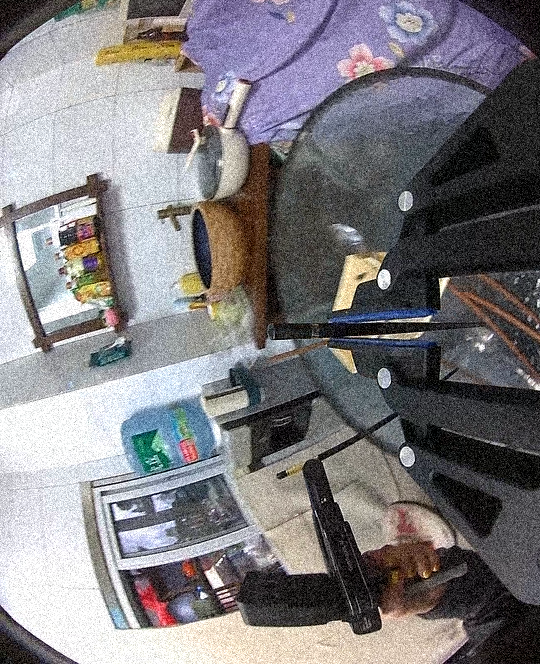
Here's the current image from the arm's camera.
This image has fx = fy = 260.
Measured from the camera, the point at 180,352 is 1.050 metres away.
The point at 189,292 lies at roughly 1.211 metres from the camera.
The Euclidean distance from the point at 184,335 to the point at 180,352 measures 0.133 metres.
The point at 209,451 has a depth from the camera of 1.018 metres.
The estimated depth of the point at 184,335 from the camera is 1.159 metres.
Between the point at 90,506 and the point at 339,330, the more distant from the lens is the point at 90,506.
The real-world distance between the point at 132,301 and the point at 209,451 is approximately 0.816 metres.
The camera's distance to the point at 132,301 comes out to 1.163 metres.
